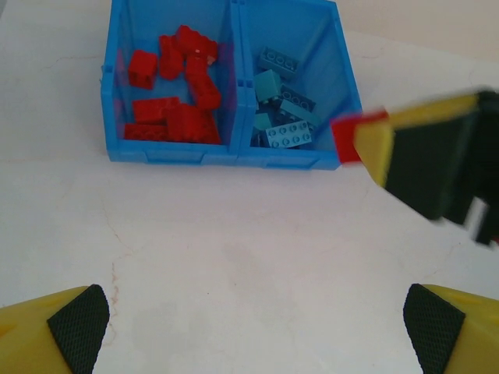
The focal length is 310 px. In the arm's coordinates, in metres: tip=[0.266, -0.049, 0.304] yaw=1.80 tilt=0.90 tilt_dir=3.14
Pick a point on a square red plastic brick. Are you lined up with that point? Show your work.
Square red plastic brick: at (143, 69)
Spot straight below the gripper: (187, 316)
Gap right in the picture ~ -0.086 m
Gap up in the picture ~ 0.311 m
Picture right, in the arm's axes = (cos(yaw), sin(yaw)) = (cos(1.80), sin(1.80)) = (-0.227, 0.974)
Picture up, in the arm's axes = (-sin(yaw), cos(yaw)) = (-0.974, -0.227)
Move = gap right * picture right + gap up * picture up = -0.086 * (-0.227, 0.974) + 0.311 * (-0.974, -0.227) = (-0.283, -0.154) m
Goal = tip + move = (0.266, -0.049) + (-0.283, -0.154) = (-0.017, -0.203) m
Length of the move = sqrt((-0.283)**2 + (-0.154)**2) = 0.322 m
Lined up (within 0.02 m)? 0.322 >= 0.02, so no
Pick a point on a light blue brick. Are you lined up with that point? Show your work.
Light blue brick: at (290, 135)
Spot straight below the gripper: (187, 316)
Gap right in the picture ~ 0.118 m
Gap up in the picture ~ 0.226 m
Picture right, in the arm's axes = (cos(yaw), sin(yaw)) = (cos(1.80), sin(1.80)) = (-0.227, 0.974)
Picture up, in the arm's axes = (-sin(yaw), cos(yaw)) = (-0.974, -0.227)
Move = gap right * picture right + gap up * picture up = 0.118 * (-0.227, 0.974) + 0.226 * (-0.974, -0.227) = (-0.247, 0.064) m
Goal = tip + move = (0.266, -0.049) + (-0.247, 0.064) = (0.019, 0.015) m
Length of the move = sqrt((-0.247)**2 + 0.064**2) = 0.255 m
Lined up (within 0.02 m)? 0.255 >= 0.02, so no
